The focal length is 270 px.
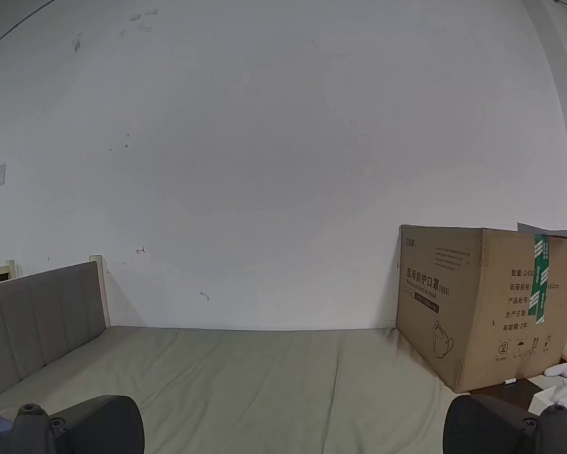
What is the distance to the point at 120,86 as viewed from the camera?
123.8 centimetres

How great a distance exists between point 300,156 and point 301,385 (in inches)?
37.15

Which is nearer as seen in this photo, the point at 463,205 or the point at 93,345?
the point at 93,345

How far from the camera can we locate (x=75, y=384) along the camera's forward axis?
2.020ft

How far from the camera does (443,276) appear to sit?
79.7cm

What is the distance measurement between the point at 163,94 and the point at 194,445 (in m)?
1.473

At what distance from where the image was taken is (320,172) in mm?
1216

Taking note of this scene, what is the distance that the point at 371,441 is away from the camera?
17.83 inches

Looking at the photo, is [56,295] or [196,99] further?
[196,99]

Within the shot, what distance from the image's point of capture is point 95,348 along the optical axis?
2.978ft

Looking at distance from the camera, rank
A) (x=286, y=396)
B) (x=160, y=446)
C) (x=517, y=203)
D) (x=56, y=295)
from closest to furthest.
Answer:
(x=160, y=446) < (x=286, y=396) < (x=56, y=295) < (x=517, y=203)

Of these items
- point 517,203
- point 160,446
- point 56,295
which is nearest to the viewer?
point 160,446

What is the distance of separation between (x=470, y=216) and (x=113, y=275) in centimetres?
186.8

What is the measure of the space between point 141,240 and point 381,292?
119.7cm

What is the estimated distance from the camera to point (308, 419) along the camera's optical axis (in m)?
0.551

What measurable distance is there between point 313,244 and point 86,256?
3.992ft

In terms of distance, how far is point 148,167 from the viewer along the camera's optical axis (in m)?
1.237

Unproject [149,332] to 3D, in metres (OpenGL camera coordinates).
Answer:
(-0.652, -0.483, -1.135)

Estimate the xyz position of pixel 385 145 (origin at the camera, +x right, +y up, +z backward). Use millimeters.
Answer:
(475, 397, -1201)

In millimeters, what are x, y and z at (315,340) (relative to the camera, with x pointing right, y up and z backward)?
(135, -473, -1059)

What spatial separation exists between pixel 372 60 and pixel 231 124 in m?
0.787

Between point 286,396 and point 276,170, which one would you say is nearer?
point 286,396

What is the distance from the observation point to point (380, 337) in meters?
1.073
